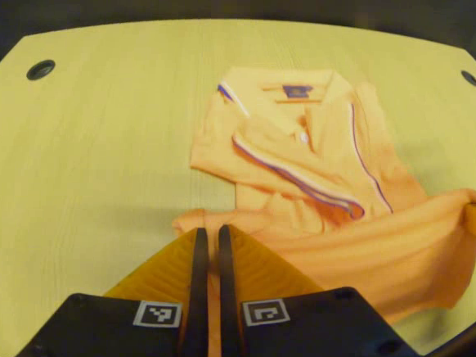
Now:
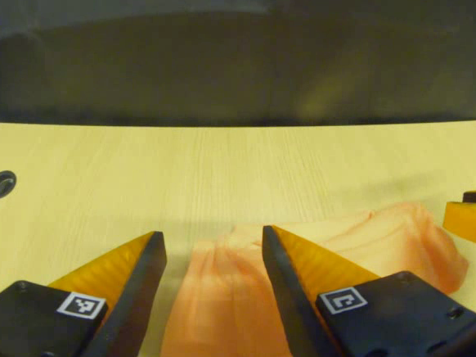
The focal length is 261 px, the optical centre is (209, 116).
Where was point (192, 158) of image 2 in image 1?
[198, 39]
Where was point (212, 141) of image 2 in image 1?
[213, 30]
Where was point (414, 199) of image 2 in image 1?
[370, 74]
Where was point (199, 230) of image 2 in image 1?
[204, 77]
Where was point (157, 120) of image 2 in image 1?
[171, 18]
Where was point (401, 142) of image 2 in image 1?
[364, 41]
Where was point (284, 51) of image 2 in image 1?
out of view
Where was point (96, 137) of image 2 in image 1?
[124, 33]
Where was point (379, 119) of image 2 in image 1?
[345, 25]
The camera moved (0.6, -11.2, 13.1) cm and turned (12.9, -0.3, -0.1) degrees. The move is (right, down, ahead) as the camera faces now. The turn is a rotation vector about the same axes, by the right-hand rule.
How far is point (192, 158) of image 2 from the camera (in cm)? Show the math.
Same point in image 1: (198, 39)
Lens distortion: too large to triangulate
Estimated depth ≈ 33.5 cm
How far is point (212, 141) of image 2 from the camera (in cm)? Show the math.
Same point in image 1: (213, 30)
Lens distortion: too large to triangulate
Estimated depth ≈ 36.1 cm
